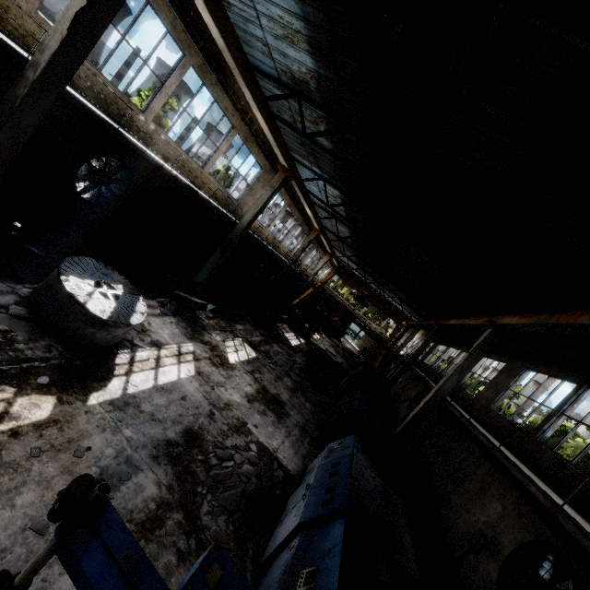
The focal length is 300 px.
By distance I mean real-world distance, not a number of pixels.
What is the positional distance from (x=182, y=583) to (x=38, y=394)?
404cm

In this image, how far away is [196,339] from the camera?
1055cm

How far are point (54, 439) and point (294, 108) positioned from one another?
13982mm

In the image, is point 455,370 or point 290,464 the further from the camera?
point 455,370

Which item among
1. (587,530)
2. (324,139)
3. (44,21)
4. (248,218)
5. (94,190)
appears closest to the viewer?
(587,530)

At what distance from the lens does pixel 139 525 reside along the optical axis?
4.26 metres

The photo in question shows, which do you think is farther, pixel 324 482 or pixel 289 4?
pixel 289 4

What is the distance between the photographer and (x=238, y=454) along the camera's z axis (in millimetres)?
6441

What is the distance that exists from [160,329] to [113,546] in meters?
7.57

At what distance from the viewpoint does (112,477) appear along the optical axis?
4.56 metres

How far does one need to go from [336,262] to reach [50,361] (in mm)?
34226

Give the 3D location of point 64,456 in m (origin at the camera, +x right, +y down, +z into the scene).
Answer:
(-3.38, 2.38, 4.34)

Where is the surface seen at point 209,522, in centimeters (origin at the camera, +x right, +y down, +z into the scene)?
(-146, 390, 506)

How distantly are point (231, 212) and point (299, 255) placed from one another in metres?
7.77

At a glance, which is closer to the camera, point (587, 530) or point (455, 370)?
point (587, 530)

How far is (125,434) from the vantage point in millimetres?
5348

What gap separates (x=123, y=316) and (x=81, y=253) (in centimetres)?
491

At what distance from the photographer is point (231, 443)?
7.16 metres

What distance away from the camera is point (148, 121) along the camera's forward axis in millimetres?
11266

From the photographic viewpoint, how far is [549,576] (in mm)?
7105

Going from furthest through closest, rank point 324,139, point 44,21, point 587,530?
point 324,139, point 44,21, point 587,530

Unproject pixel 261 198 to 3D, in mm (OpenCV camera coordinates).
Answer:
(-1765, -5054, 15477)

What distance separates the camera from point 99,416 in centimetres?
528
